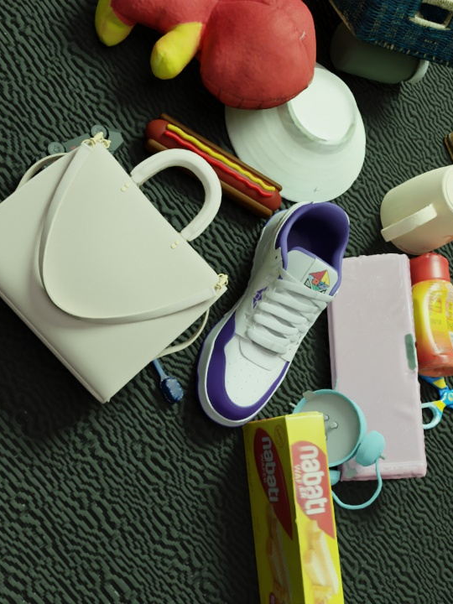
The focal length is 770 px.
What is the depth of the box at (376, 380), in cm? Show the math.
Opposite edges: (366, 255), (385, 479)
Actual span ≈ 23.7 cm
Span in the image = sqrt((385 - 366)^2 + (479 - 255)^2) = 225 px
Distance from the camera = focal length * actual span / span in the image = 770 * 23.7 / 225 = 81.1 cm
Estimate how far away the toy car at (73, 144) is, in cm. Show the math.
Opposite edges: (22, 177), (123, 141)
Actual span ≈ 9.8 cm
Span in the image = sqrt((123 - 22)^2 + (177 - 141)^2) = 107 px
Distance from the camera = focal length * actual span / span in the image = 770 * 9.8 / 107 = 70.5 cm
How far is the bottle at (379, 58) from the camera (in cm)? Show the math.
Opposite edges: (331, 39), (421, 78)
Actual span ≈ 11.4 cm
Span in the image = sqrt((421 - 331)^2 + (78 - 39)^2) = 98 px
Distance from the camera = focal length * actual span / span in the image = 770 * 11.4 / 98 = 89.6 cm
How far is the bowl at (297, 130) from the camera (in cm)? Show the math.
Opposite edges: (236, 155), (355, 98)
Actual span ≈ 14.2 cm
Span in the image = sqrt((355 - 236)^2 + (155 - 98)^2) = 132 px
Distance from the camera = focal length * actual span / span in the image = 770 * 14.2 / 132 = 82.8 cm
